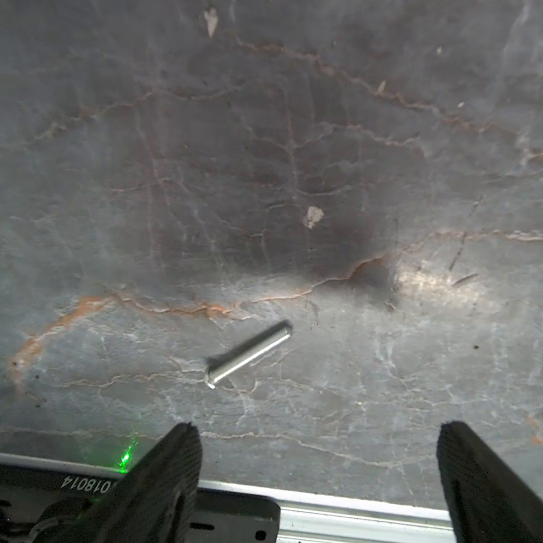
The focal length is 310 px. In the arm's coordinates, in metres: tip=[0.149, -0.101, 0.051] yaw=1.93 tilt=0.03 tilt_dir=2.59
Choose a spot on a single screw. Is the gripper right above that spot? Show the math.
Single screw: pixel (248, 355)
Going straight down, the gripper lands at: (311, 352)
Offset right in the picture ~ -0.025 m
Offset up in the picture ~ 0.001 m
Picture right, in the arm's axes = (cos(yaw), sin(yaw)) = (cos(1.93), sin(1.93)) = (-0.352, 0.936)
Picture up, in the arm's axes = (-sin(yaw), cos(yaw)) = (-0.936, -0.352)
Move = offset right * picture right + offset up * picture up = -0.025 * (-0.352, 0.936) + 0.001 * (-0.936, -0.352) = (0.008, -0.024) m
New position = tip + move = (0.149, -0.101) + (0.008, -0.024) = (0.157, -0.125) m
Length of the move = sqrt(0.008**2 + (-0.024)**2) = 0.025 m
Lined up (within 0.02 m)? 0.025 >= 0.02, so no
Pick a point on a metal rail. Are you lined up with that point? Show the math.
Metal rail: pixel (347, 516)
Going straight down, the gripper lands at: (311, 352)
Offset right in the picture ~ 0.020 m
Offset up in the picture ~ -0.118 m
Picture right, in the arm's axes = (cos(yaw), sin(yaw)) = (cos(1.93), sin(1.93)) = (-0.352, 0.936)
Picture up, in the arm's axes = (-sin(yaw), cos(yaw)) = (-0.936, -0.352)
Move = offset right * picture right + offset up * picture up = 0.020 * (-0.352, 0.936) + (-0.118) * (-0.936, -0.352) = (0.103, 0.060) m
New position = tip + move = (0.149, -0.101) + (0.103, 0.060) = (0.252, -0.041) m
Length of the move = sqrt(0.103**2 + 0.060**2) = 0.119 m
Lined up (within 0.02 m)? 0.119 >= 0.02, so no
